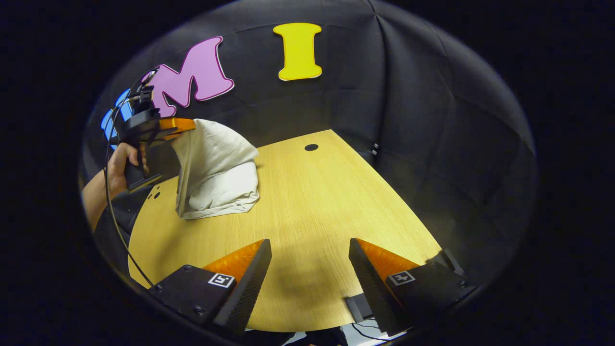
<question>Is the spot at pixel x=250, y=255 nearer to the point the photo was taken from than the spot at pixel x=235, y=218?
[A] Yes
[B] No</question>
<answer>A</answer>
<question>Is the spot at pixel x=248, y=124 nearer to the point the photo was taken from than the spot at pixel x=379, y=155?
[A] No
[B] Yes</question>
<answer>B</answer>
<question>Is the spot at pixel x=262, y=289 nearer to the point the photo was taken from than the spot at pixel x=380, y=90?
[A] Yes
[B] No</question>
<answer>A</answer>
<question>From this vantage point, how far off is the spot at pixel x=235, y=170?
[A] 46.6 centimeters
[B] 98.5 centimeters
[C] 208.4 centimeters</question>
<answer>A</answer>
